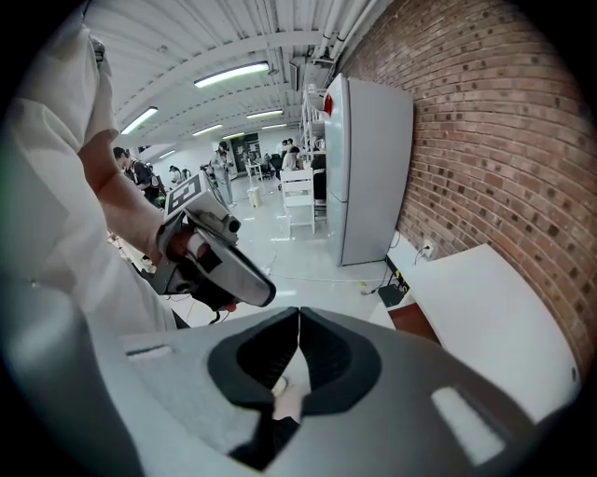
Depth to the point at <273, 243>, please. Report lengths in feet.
Roughly 6.1 feet
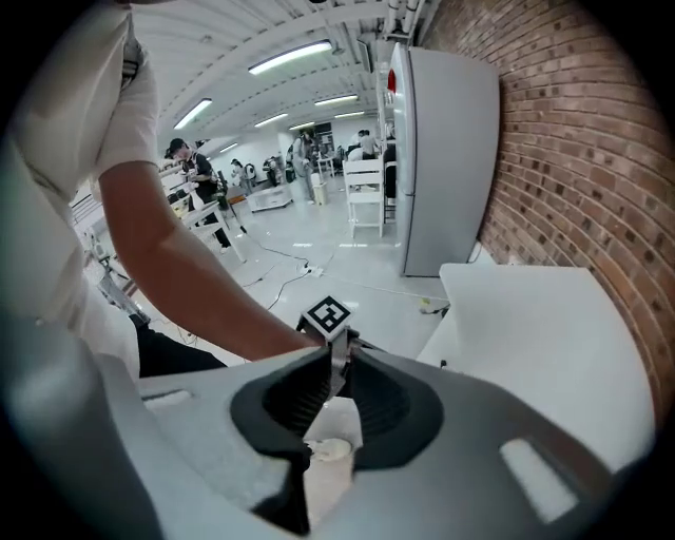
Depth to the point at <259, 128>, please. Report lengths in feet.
Roughly 14.4 feet
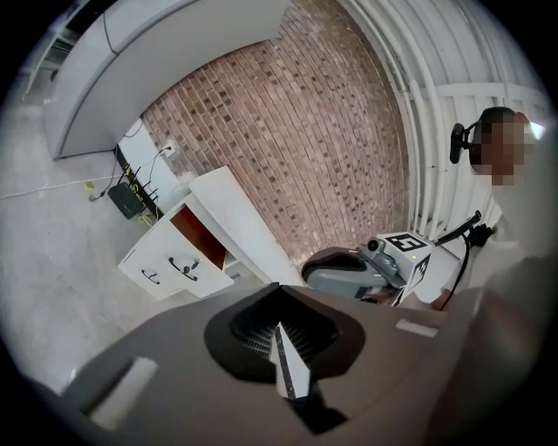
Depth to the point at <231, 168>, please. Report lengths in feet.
Roughly 3.0 feet
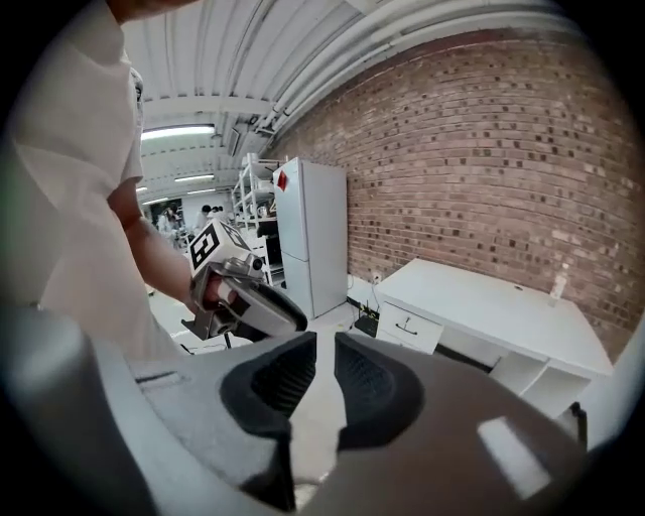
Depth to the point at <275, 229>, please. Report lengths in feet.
Roughly 7.7 feet
